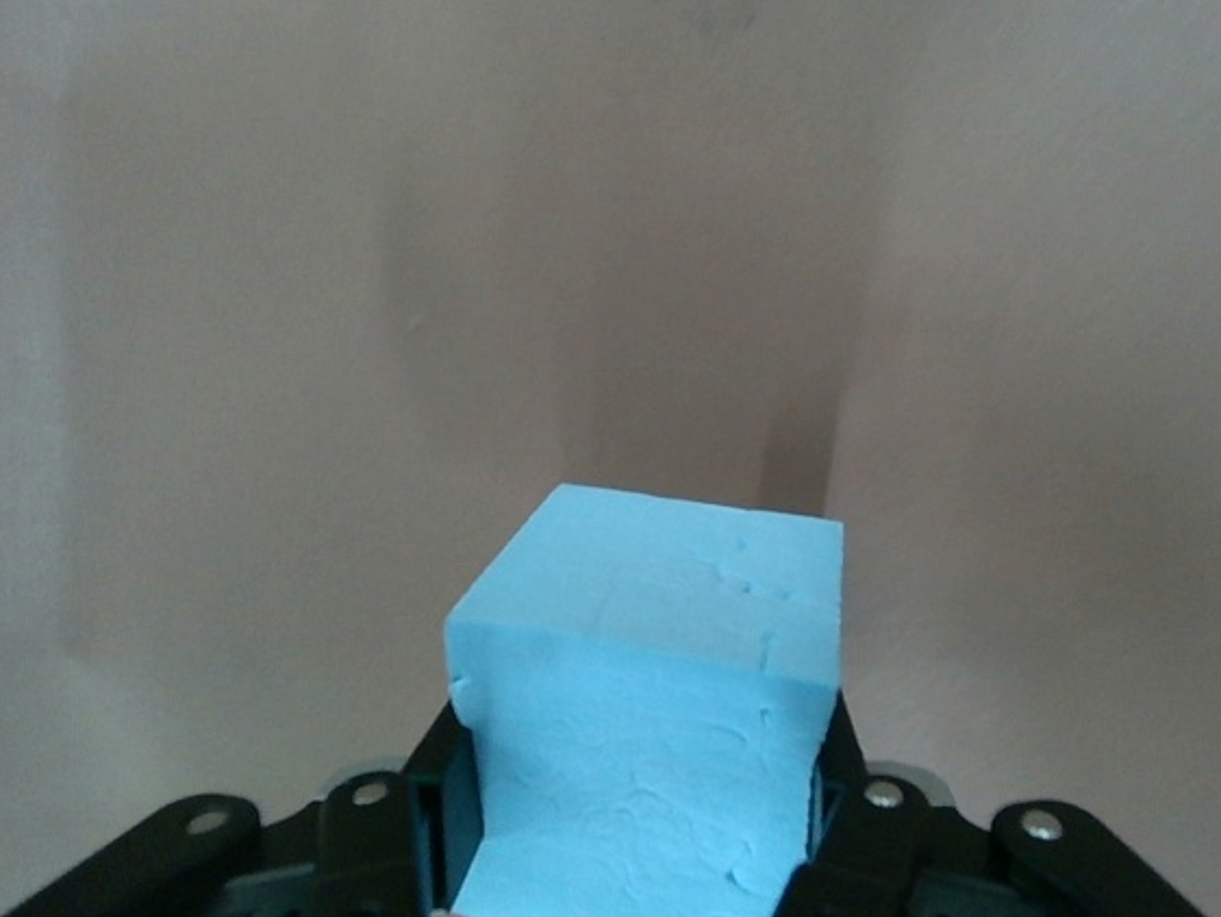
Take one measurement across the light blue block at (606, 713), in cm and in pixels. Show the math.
Physical size: about 5.8 cm
Opposite edges: (456, 708), (825, 721)
Apparent size = sqrt((825 - 456)^2 + (721 - 708)^2) = 369 px
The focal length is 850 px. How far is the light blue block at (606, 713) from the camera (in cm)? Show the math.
Depth = focal length * physical size / apparent size = 850 * 5.8 / 369 = 13.4 cm
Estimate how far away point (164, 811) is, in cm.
10.7
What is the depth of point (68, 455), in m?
0.244
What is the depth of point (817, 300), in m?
0.193
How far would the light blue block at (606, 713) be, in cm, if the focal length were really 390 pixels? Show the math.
Depth = focal length * physical size / apparent size = 390 * 5.8 / 369 = 6.1 cm
